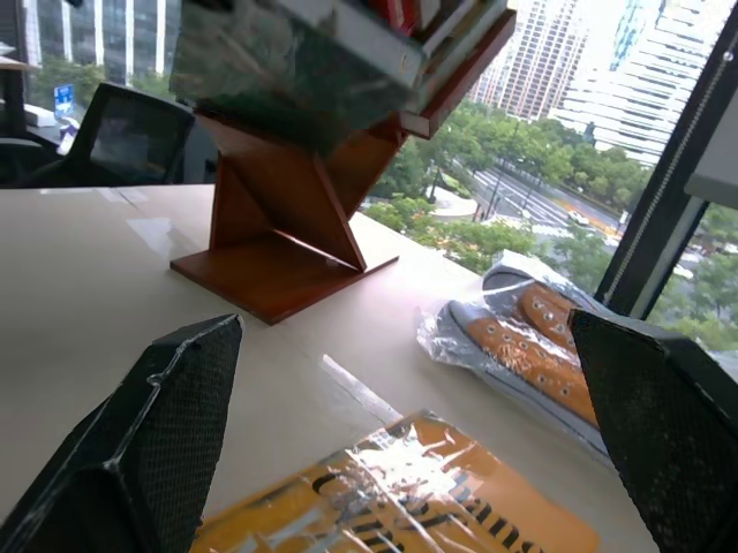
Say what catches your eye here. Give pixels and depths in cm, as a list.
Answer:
- book (288,69): 32.1 cm
- bookshelf (284,225): 60.8 cm

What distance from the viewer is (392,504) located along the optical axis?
0.257m

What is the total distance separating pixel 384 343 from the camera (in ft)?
1.544

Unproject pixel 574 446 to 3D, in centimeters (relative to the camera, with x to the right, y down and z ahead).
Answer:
(17.4, 13.9, 37.2)

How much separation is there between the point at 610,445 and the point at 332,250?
1.724ft

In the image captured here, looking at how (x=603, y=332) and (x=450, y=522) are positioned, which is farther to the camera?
(x=450, y=522)

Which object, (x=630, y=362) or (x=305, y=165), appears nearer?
(x=630, y=362)

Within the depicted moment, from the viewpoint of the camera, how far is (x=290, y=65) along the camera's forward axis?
1.039 feet

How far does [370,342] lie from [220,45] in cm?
29.6

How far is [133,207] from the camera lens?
0.654 metres

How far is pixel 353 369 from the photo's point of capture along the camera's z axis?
42.0 cm

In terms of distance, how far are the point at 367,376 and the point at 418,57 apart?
26.5 cm

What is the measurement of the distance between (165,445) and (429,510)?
0.227 meters

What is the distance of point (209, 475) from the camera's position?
8.2cm

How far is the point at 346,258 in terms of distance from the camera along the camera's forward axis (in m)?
0.600

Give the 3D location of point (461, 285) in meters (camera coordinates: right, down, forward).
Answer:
(0.143, 0.011, 0.660)

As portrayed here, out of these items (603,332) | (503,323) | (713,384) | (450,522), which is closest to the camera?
(713,384)

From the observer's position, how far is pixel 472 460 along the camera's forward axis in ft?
0.988
